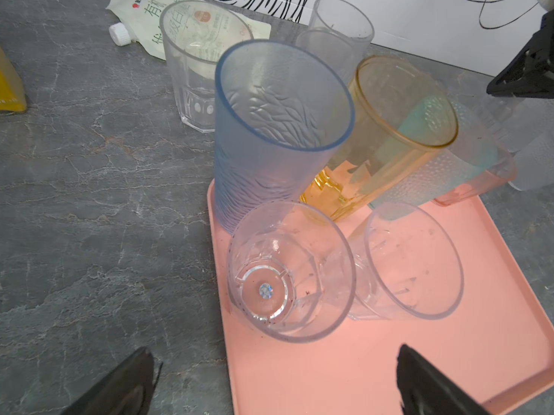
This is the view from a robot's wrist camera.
pixel x=144, y=55 distance from lens	32 cm.
pixel x=464, y=373 distance from lens	25 cm.
pixel x=206, y=237 distance from lens	24 cm.
pixel x=202, y=279 distance from lens	23 cm.
